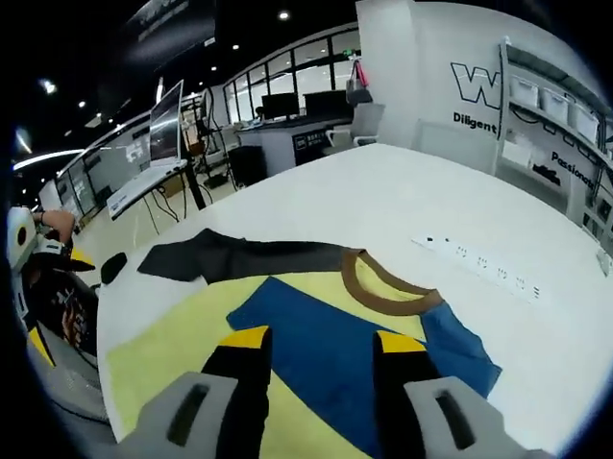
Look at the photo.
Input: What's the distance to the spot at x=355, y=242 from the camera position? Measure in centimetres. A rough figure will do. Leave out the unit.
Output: 31
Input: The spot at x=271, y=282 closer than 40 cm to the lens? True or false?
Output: True.
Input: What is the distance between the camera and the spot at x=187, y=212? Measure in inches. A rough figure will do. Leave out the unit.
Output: 92
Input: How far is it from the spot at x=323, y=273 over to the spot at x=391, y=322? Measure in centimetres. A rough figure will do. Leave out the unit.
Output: 11
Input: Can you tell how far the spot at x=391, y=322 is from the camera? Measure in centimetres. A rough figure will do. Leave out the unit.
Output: 19
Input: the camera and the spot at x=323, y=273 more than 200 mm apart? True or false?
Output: True.
